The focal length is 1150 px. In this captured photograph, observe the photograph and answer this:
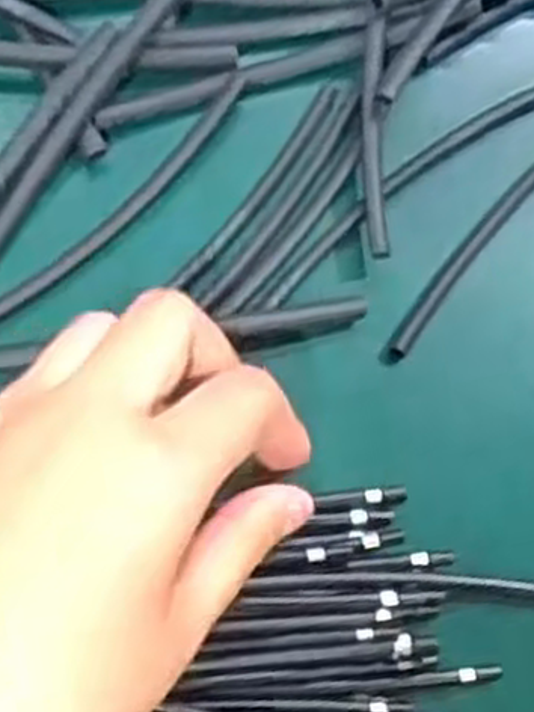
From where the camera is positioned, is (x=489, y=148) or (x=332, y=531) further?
(x=489, y=148)

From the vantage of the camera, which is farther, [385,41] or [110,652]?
[385,41]

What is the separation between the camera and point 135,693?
25.3cm

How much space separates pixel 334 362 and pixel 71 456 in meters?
0.112

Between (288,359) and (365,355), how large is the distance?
24 millimetres

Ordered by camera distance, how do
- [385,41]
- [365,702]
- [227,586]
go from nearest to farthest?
[227,586]
[365,702]
[385,41]

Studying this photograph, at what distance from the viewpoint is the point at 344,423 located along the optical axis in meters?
0.341

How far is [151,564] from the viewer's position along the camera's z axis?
0.249m

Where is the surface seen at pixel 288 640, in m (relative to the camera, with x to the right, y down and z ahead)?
(0.006, 0.079, 0.312)

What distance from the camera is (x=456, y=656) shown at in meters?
0.320

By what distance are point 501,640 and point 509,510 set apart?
0.040m

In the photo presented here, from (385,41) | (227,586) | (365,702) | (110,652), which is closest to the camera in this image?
(110,652)

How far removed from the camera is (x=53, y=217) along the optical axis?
0.338 meters

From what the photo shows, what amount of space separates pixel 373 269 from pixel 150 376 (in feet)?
0.320

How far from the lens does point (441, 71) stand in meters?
0.370

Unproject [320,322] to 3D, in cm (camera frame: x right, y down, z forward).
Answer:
(1.5, -0.9, 33.6)

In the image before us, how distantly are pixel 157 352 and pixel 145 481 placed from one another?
0.140 ft

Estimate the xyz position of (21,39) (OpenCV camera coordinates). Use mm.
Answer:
(-71, -90, 348)

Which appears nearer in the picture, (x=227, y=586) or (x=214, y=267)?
(x=227, y=586)

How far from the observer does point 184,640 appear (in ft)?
0.885

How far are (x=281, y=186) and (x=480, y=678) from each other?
15.3 centimetres

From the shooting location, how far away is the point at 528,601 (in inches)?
12.89

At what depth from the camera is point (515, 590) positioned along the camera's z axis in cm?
32.7
